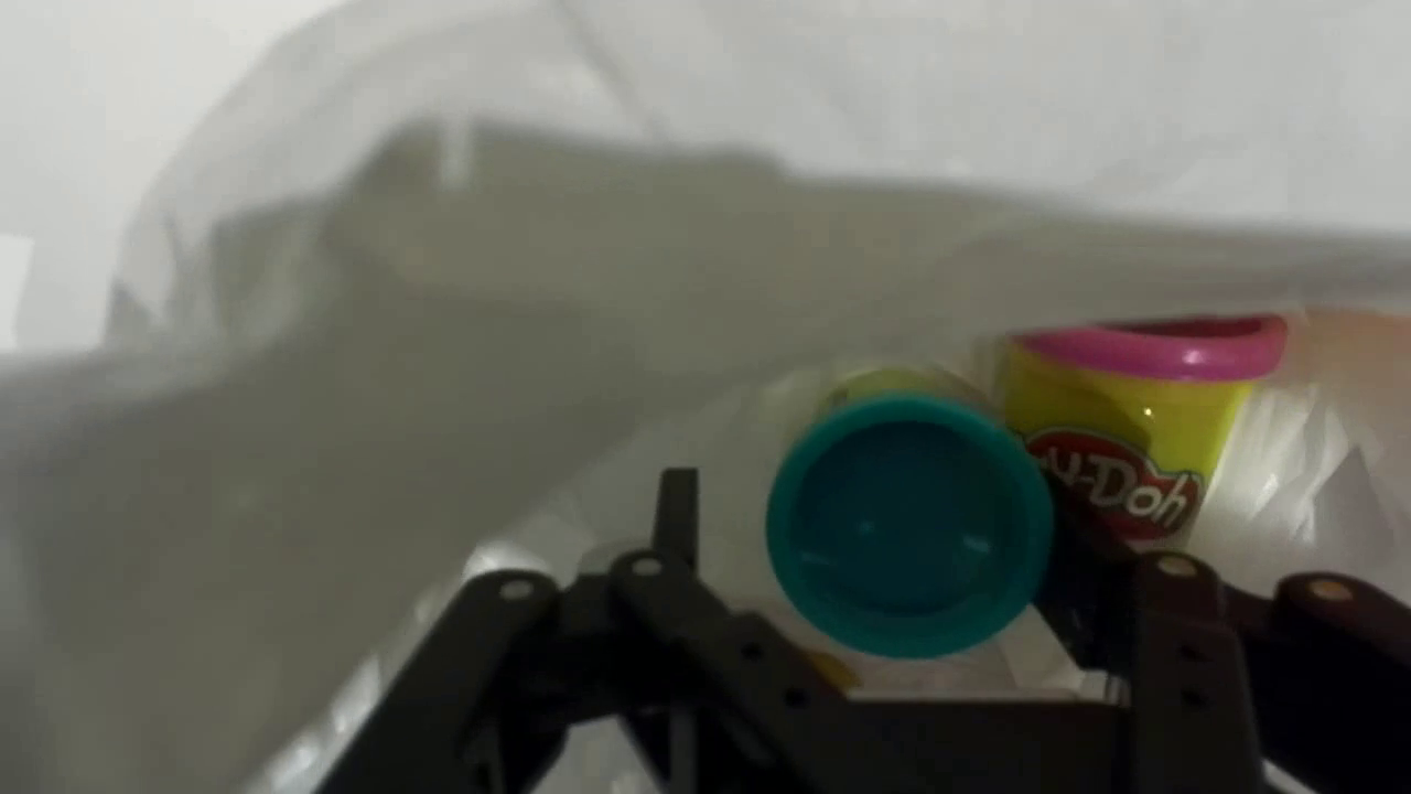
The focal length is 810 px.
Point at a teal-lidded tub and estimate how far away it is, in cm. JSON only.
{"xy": [909, 528], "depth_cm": 16.1}
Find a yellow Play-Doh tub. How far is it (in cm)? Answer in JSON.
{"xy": [1111, 440], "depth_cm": 15.7}
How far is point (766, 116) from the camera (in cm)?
18.3
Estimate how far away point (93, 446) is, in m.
0.217
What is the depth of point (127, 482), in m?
0.217
